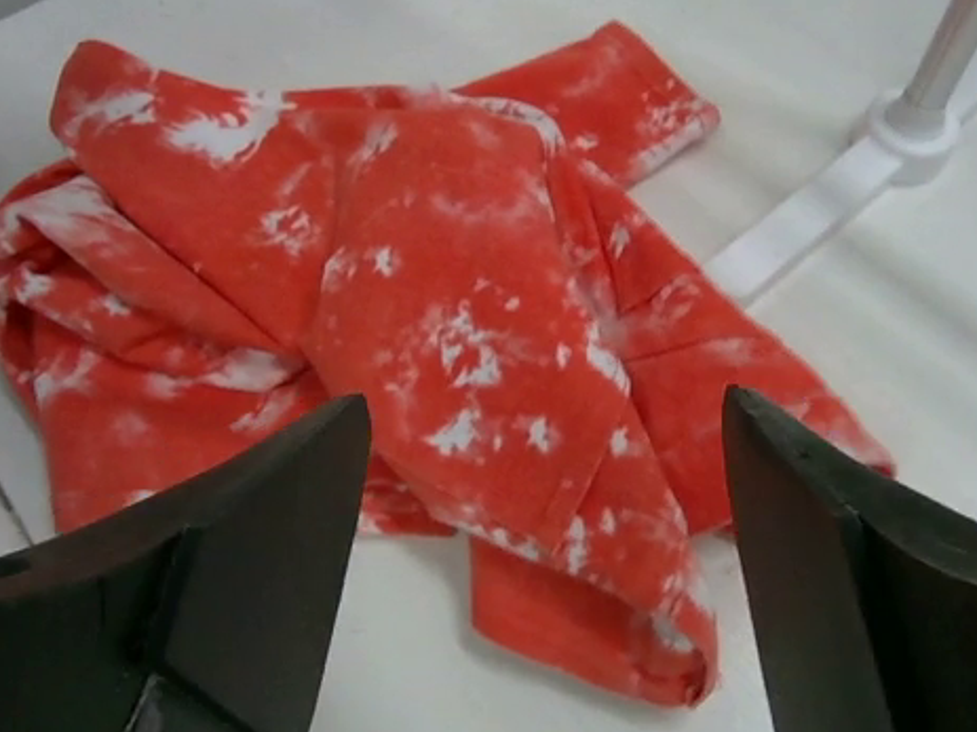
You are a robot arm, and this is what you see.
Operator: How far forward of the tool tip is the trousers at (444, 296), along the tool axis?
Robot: 16.0 centimeters
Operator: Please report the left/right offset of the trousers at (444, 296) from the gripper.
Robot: Left: 5.2 centimeters
